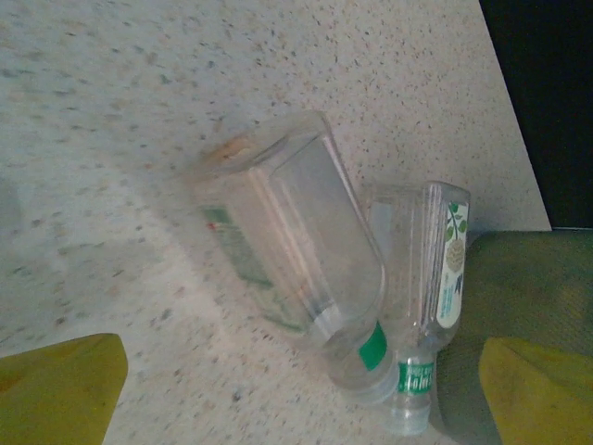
How far do I shift left or right to line up with the bottle seen at (279, 206)? -> left: 0.009 metres
